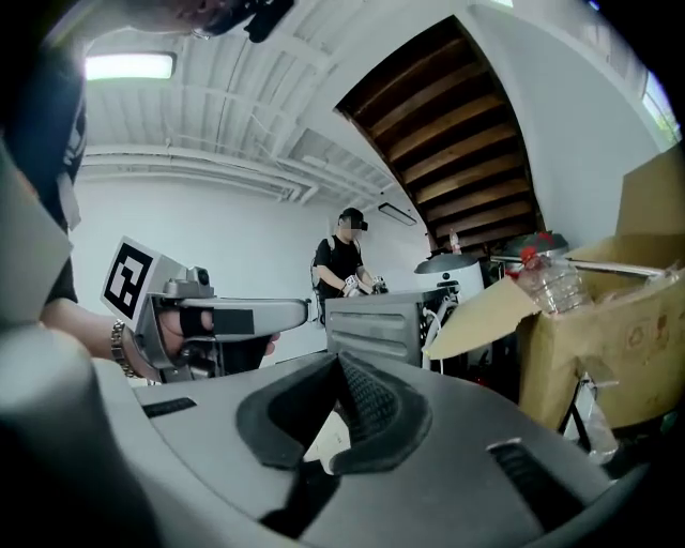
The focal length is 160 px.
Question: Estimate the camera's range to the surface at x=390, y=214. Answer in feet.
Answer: 9.5 feet.

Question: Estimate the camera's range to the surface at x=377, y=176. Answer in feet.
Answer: 7.5 feet.

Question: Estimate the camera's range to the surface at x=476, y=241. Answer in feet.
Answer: 5.5 feet.

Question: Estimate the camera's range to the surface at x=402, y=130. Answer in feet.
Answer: 3.7 feet.

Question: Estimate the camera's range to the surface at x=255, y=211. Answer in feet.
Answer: 6.0 feet.

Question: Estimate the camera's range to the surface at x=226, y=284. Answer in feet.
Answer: 5.1 feet.

